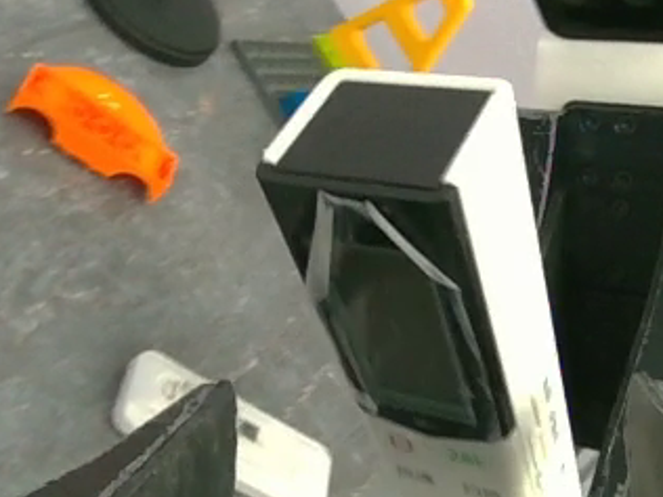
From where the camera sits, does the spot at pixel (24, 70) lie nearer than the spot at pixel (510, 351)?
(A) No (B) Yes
A
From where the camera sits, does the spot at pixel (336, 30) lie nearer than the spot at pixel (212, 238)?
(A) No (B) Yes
A
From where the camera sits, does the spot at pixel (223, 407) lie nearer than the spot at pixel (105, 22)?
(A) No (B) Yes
B
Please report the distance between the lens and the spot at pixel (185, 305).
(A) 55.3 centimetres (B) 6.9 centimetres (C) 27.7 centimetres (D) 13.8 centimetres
A
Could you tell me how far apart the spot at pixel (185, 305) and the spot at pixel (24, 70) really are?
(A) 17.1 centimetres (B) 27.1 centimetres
A
